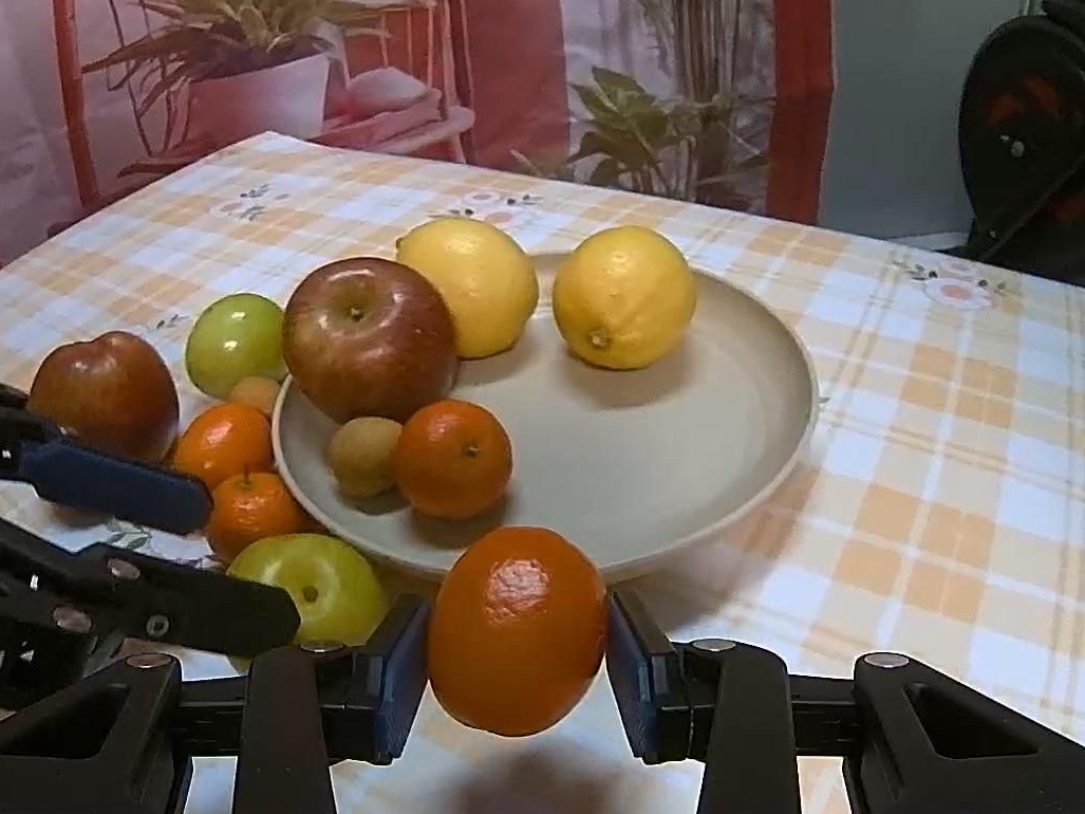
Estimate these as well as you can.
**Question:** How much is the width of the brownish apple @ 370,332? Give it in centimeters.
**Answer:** 6.1 centimeters wide.

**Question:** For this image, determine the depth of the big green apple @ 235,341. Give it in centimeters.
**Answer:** Approximately 30.9 centimeters.

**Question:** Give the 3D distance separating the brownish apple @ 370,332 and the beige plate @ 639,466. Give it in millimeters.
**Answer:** About 103 millimeters.

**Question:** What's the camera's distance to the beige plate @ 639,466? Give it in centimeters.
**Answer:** I'd estimate 27.0 centimeters.

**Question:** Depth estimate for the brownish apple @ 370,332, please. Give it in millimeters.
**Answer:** It's about 261 millimeters away.

